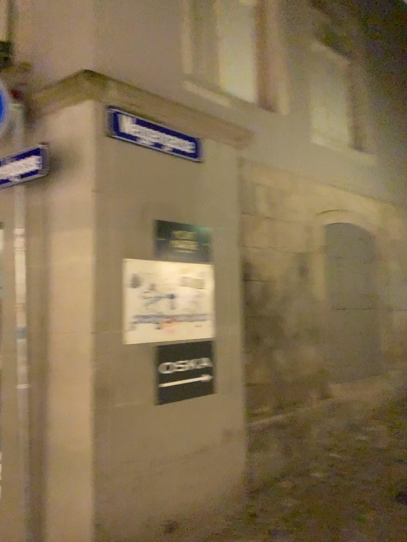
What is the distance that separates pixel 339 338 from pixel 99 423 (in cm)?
284

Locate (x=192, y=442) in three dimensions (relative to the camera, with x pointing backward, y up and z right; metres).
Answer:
(-3.20, -1.26, -0.07)

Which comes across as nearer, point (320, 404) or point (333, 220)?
point (320, 404)

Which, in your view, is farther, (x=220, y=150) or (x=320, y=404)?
(x=320, y=404)

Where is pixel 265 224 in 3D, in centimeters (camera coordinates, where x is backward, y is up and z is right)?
(-409, 37, 56)

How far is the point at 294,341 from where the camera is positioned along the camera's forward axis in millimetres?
4246

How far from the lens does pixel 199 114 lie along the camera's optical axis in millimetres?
3529

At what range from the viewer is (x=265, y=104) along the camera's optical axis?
4.64 metres

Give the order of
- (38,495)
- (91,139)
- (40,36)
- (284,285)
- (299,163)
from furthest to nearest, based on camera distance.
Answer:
1. (299,163)
2. (284,285)
3. (40,36)
4. (38,495)
5. (91,139)

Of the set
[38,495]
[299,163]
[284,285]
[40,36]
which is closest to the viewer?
[38,495]

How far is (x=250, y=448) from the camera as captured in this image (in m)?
3.64

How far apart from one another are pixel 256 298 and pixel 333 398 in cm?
150

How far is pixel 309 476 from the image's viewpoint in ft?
12.5

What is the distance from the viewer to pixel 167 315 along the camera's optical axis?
3166 millimetres

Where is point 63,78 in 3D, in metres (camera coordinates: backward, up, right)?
(-3.33, 1.38, -1.02)

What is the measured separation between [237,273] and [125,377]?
4.20 ft

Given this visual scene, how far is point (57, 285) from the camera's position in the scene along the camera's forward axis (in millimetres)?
3102

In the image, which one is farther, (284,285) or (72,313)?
(284,285)

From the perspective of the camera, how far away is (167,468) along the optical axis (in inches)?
119

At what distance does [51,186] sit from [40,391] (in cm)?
143

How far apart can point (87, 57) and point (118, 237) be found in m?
1.44

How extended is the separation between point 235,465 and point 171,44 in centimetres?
328

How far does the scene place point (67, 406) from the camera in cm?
296
